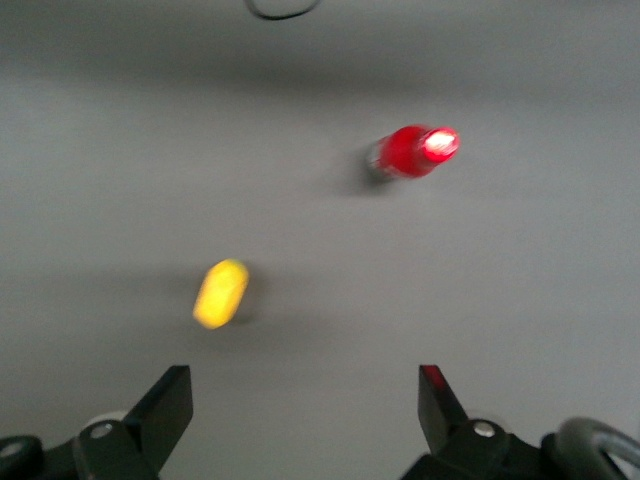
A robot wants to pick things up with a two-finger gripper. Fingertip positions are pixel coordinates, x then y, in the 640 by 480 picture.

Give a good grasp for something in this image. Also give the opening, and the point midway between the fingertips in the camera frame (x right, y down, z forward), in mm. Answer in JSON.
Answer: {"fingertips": [[199, 283], [248, 298]], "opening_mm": 61, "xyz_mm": [-122, 61, 469]}

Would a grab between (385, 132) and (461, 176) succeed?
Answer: Yes

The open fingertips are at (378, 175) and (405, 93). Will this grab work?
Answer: No

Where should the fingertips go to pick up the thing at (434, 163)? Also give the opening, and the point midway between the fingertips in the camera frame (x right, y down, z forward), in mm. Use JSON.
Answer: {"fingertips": [[413, 122], [429, 181]], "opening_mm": 52, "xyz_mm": [83, -75, 328]}

